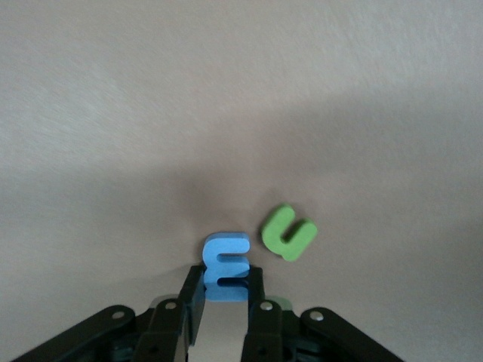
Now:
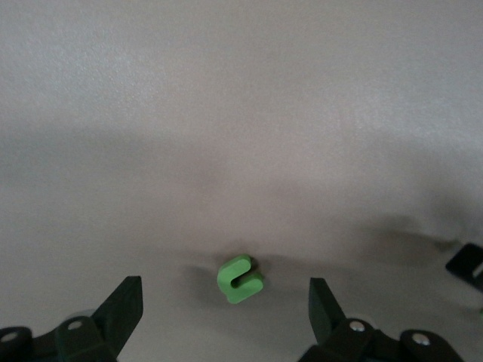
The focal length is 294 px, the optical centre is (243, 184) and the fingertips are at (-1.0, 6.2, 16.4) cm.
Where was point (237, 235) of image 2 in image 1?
[266, 187]
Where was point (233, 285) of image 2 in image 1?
[284, 241]
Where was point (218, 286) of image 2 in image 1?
[268, 249]
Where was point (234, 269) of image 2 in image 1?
[278, 223]
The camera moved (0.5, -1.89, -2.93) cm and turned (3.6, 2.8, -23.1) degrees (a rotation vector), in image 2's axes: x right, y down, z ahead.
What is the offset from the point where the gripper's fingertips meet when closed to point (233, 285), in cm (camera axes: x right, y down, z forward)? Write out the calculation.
Same point in image 1: (284, 241)
Lens distortion: small, but there's too little parallax to triangulate reliably
Estimated depth ~ 17.7 cm
Right of the camera ~ -0.7 cm
Down from the camera ~ 6.2 cm
From the fingertips = (right, down, depth) - fingertips = (-0.7, 6.2, 17.7) - (-1.0, 6.2, 16.4) = (0.3, 0.0, 1.3) cm
Would the fingertips close on that exact spot? maybe
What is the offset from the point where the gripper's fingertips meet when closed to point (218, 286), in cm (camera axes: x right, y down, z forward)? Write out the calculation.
Same point in image 1: (268, 249)
Lens distortion: small, but there's too little parallax to triangulate reliably
Estimated depth ~ 18.4 cm
Right of the camera = (x - centre x) * depth / focal length = (218 - 243) * 18.4 / 294 = -1.6 cm
Down from the camera = (y - centre y) * depth / focal length = (286 - 184) * 18.4 / 294 = 6.4 cm
From the fingertips = (right, down, depth) - fingertips = (-1.6, 6.4, 18.4) - (-1.0, 6.2, 16.4) = (-0.6, 0.2, 2.0) cm
Would the fingertips close on that exact spot? no
